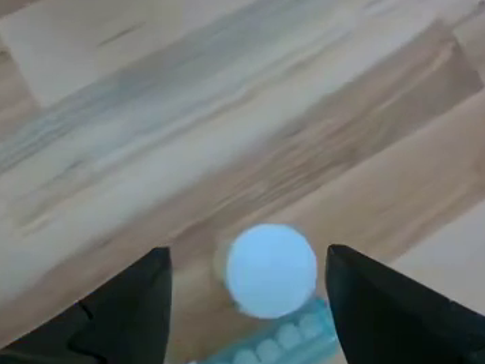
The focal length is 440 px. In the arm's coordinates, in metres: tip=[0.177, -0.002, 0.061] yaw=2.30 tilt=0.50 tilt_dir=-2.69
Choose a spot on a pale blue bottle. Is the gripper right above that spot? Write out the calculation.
Pale blue bottle: pixel (262, 357)
Where the gripper would land: (207, 258)
Offset right in the image ≈ 0.018 m
Offset up in the image ≈ -0.037 m
Image right, in the arm's axes = (cos(yaw), sin(yaw)) = (cos(2.30), sin(2.30)) = (-0.666, 0.746)
Image up, in the arm's axes = (-sin(yaw), cos(yaw)) = (-0.746, -0.666)
Move = offset right × image right + offset up × image up = 0.018 × (-0.666, 0.746) + (-0.037) × (-0.746, -0.666) = (0.016, 0.038) m
Goal = tip + move = (0.177, -0.002) + (0.016, 0.038) = (0.193, 0.036) m
Length of the move = √(0.016² + 0.038²) = 0.041 m
Lined up (within 0.02 m)? 0.041 ≥ 0.02, so no
